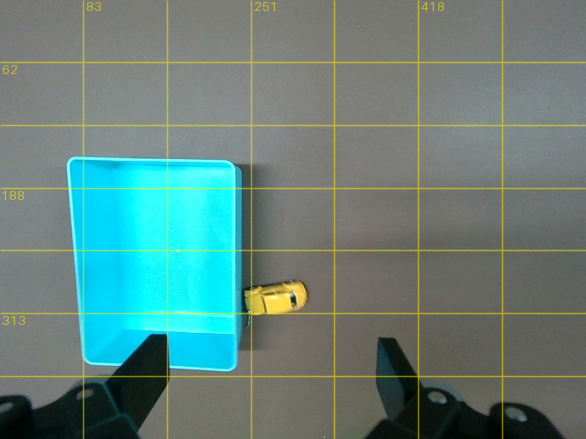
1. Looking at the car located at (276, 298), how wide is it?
5.0 cm
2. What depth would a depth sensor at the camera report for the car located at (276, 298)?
59.3 cm
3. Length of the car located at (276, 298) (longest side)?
10.8 cm
